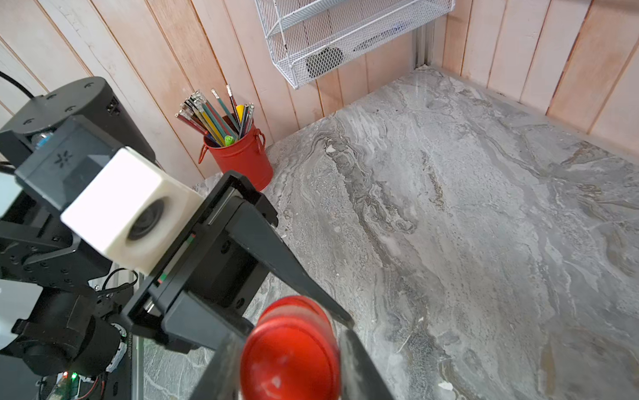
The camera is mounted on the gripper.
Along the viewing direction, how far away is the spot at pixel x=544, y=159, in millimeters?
About 463 millimeters
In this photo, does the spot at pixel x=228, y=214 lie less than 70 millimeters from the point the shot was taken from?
No
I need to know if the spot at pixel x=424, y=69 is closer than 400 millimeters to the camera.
No
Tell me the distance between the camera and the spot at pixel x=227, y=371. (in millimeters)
About 77 millimeters
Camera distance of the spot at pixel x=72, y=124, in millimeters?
About 99 millimeters
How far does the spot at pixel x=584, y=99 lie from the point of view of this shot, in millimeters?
About 482 millimeters
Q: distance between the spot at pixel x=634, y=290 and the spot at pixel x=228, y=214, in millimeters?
About 422 millimeters
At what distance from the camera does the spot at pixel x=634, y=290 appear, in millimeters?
About 341 millimeters
